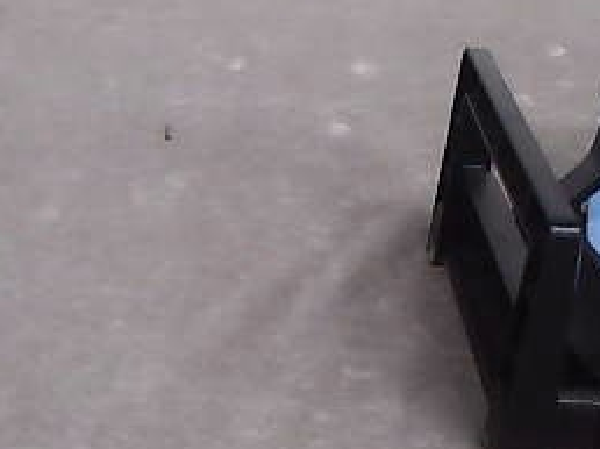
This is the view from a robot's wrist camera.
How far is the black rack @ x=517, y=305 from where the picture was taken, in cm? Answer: about 27.8 centimetres
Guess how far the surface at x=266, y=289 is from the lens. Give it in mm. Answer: about 369 millimetres
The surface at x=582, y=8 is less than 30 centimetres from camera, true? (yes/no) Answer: no
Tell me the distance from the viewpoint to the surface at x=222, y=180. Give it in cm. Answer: about 43.6 centimetres
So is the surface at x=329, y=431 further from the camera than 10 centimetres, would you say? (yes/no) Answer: yes
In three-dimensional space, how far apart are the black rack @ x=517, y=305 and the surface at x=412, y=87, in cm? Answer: about 27.2 centimetres
